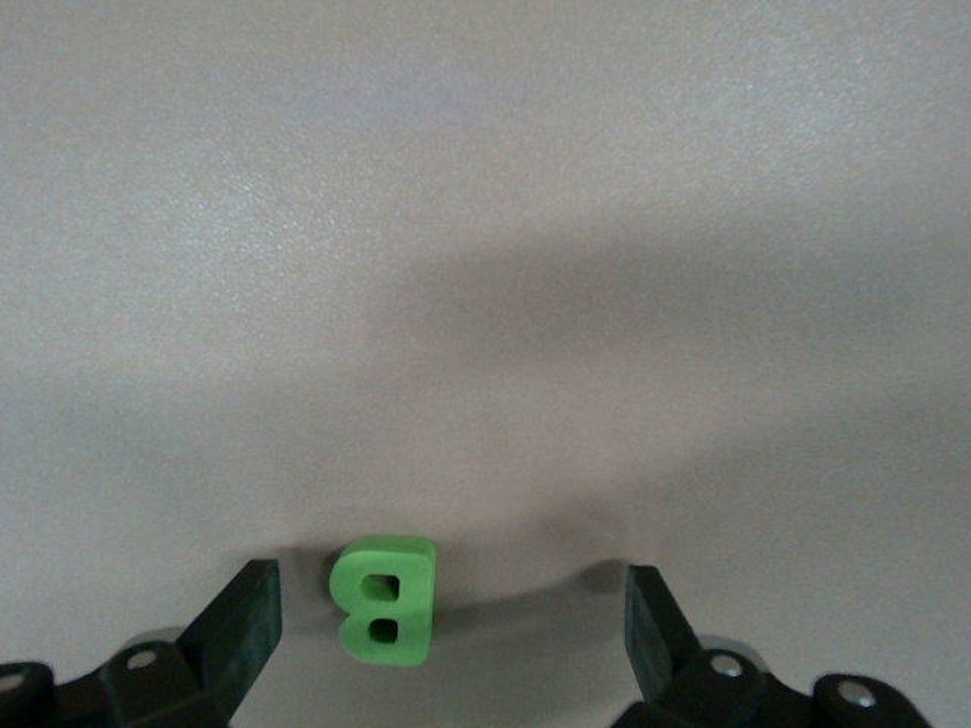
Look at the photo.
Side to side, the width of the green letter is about 0.025 metres.
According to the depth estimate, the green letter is 0.149 metres from the camera.
